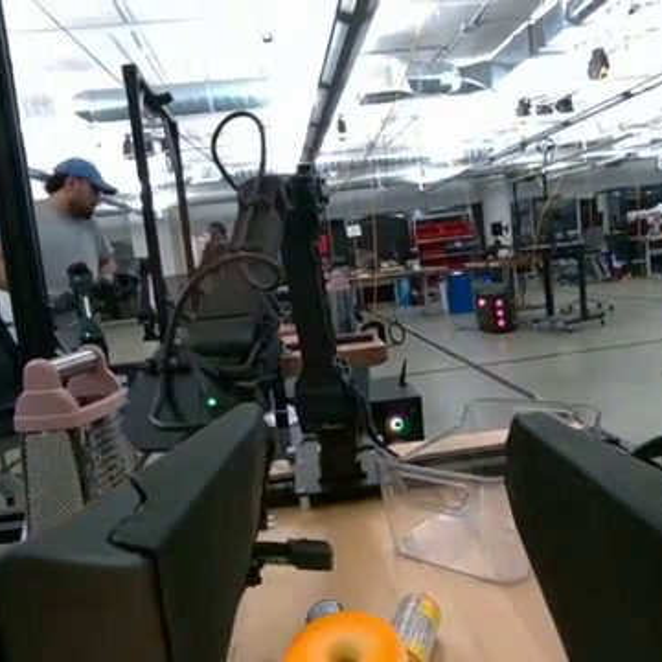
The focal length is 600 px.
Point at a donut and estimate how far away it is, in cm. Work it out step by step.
Pixel: (350, 635)
Edge pixels: (296, 637), (398, 637)
Apparent size = 398 - 296 = 102 px
Real size ~ 6.9 cm
Distance from the camera = focal length * real size / apparent size = 600 * 6.9 / 102 = 40.6 cm
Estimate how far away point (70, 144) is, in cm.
481.4
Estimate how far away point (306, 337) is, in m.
0.733
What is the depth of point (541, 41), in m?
4.979
